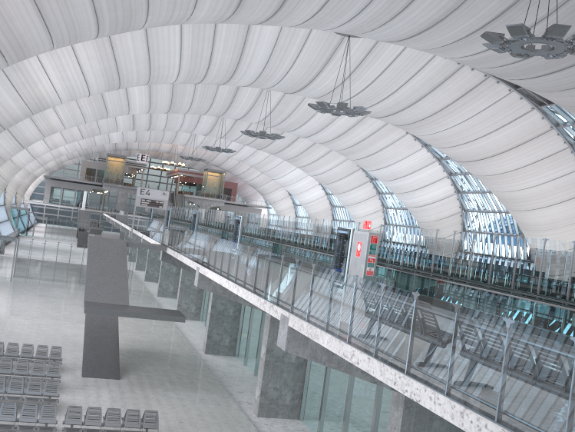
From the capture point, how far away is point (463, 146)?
54300mm

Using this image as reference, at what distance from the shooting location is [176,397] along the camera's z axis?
2436 centimetres

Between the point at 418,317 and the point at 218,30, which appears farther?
the point at 218,30

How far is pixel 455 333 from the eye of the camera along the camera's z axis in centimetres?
787

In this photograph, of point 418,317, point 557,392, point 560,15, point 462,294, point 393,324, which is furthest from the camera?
point 560,15

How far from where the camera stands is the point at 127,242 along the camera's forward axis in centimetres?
3064

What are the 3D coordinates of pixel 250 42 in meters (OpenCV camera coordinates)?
(-2.39, -11.19, 44.01)

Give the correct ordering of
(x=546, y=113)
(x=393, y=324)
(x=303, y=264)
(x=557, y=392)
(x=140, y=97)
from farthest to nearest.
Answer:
(x=140, y=97) > (x=546, y=113) > (x=303, y=264) > (x=393, y=324) > (x=557, y=392)

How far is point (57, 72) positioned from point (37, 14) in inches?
675

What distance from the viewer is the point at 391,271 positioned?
19.9 meters

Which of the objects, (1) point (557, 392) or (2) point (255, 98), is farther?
(2) point (255, 98)

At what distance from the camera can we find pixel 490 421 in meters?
7.09

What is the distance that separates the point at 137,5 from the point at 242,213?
18.9 metres

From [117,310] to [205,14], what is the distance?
14.4 m

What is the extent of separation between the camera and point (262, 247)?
33192mm

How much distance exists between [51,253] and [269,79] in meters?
20.5

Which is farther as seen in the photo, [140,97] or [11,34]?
[140,97]

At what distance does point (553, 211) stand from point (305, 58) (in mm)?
24279

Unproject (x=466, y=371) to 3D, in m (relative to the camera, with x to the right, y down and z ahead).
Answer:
(1.96, 1.71, 7.58)

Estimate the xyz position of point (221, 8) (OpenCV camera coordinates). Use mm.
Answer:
(-2931, -9197, 30083)

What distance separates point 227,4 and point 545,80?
58.9 ft

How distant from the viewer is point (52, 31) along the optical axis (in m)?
27.3

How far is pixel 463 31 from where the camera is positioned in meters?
33.0
